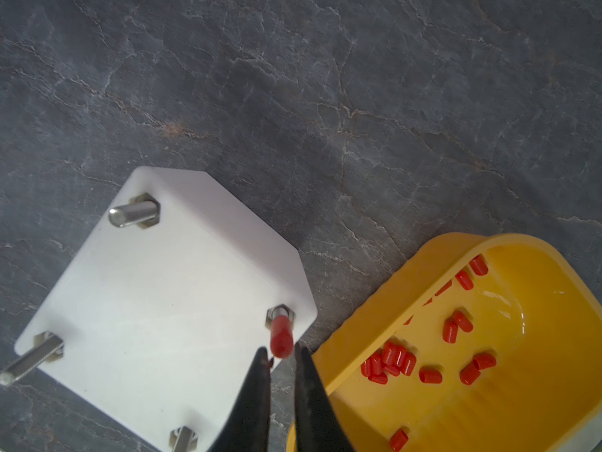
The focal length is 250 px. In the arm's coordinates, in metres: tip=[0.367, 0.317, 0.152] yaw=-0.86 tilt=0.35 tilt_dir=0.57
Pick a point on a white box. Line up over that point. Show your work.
White box: pixel (158, 305)
Spot straight below the gripper: (278, 324)
Error right in the image ≈ -0.057 m
Error up in the image ≈ 0.009 m
Image right, in the arm's axes = (cos(yaw), sin(yaw)) = (cos(-0.86), sin(-0.86)) = (0.652, -0.758)
Image up, in the arm's axes = (-sin(yaw), cos(yaw)) = (0.758, 0.652)
Move = error right × image right + error up × image up = -0.057 × (0.652, -0.758) + 0.009 × (0.758, 0.652) = (-0.030, 0.049) m
New position = tip + move = (0.367, 0.317) + (-0.030, 0.049) = (0.337, 0.366) m
Length of the move = √((-0.030)² + 0.049²) = 0.057 m
Already lined up (within 0.02 m)? 0.057 ≥ 0.02, so no
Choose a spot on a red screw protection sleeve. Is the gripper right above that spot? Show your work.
Red screw protection sleeve: pixel (280, 339)
Spot straight below the gripper: (278, 324)
Error right in the image ≈ 0.000 m
Error up in the image ≈ 0.008 m, after correcting for the viewing angle (in raw pixels, the point is below the landing spot)
Image right, in the arm's axes = (cos(yaw), sin(yaw)) = (cos(-0.86), sin(-0.86)) = (0.652, -0.758)
Image up, in the arm's axes = (-sin(yaw), cos(yaw)) = (0.758, 0.652)
Move = error right × image right + error up × image up = 0.000 × (0.652, -0.758) + 0.008 × (0.758, 0.652) = (0.006, 0.005) m
New position = tip + move = (0.367, 0.317) + (0.006, 0.005) = (0.373, 0.322) m
Length of the move = √(0.006² + 0.005²) = 0.008 m
Lined up (within 0.02 m)? 0.008 < 0.02, so yes
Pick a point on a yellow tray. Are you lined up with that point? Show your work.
Yellow tray: pixel (541, 391)
Spot straight below the gripper: (278, 324)
Error right in the image ≈ 0.234 m
Error up in the image ≈ -0.102 m
Image right, in the arm's axes = (cos(yaw), sin(yaw)) = (cos(-0.86), sin(-0.86)) = (0.652, -0.758)
Image up, in the arm's axes = (-sin(yaw), cos(yaw)) = (0.758, 0.652)
Move = error right × image right + error up × image up = 0.234 × (0.652, -0.758) + (-0.102) × (0.758, 0.652) = (0.075, -0.244) m
New position = tip + move = (0.367, 0.317) + (0.075, -0.244) = (0.442, 0.073) m
Length of the move = √(0.075² + (-0.244)²) = 0.255 m
Lined up (within 0.02 m)? 0.255 ≥ 0.02, so no
